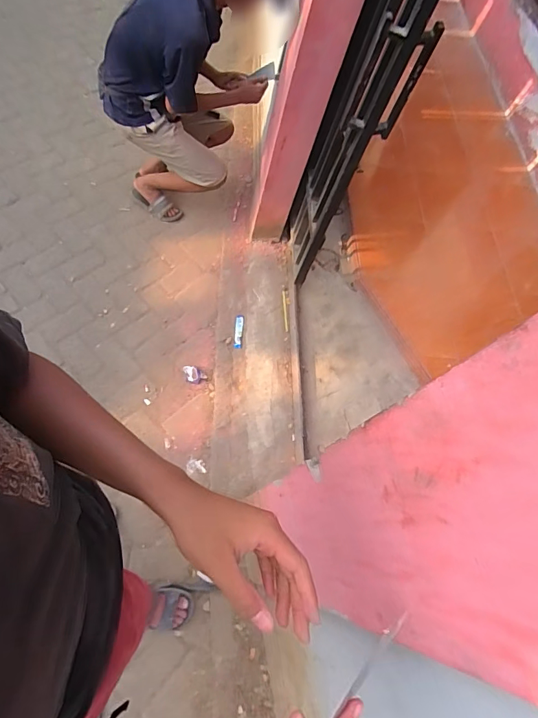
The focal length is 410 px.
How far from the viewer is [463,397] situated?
14.75 inches

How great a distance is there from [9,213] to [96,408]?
1632 mm

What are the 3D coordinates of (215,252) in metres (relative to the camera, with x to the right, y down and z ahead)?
(-0.261, -0.509, 1.902)

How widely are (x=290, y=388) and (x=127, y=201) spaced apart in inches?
44.81

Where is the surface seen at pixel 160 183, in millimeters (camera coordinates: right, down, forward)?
(-480, -778, 1734)

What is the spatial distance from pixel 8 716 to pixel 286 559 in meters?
0.21

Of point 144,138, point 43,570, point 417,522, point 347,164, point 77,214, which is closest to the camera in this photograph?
point 43,570

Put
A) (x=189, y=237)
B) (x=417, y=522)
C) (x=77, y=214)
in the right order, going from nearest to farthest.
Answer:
(x=417, y=522), (x=77, y=214), (x=189, y=237)

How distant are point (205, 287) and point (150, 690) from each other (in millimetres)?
1434

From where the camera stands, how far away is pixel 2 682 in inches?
9.04

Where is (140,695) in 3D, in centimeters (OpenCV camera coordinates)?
(-39.3, 99.8, 128.2)

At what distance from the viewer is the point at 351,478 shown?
620 millimetres

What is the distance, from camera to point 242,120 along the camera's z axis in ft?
7.43

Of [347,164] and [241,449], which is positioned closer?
[347,164]

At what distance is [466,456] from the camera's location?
382 mm

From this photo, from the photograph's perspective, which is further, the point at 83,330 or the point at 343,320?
the point at 343,320

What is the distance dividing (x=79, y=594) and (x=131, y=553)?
1.14 meters

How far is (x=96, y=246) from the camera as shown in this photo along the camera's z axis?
5.668 ft

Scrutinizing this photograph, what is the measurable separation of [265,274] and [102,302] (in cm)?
73.9

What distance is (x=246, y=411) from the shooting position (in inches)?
65.13

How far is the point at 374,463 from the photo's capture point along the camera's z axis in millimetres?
548

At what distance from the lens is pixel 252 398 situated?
1673 mm
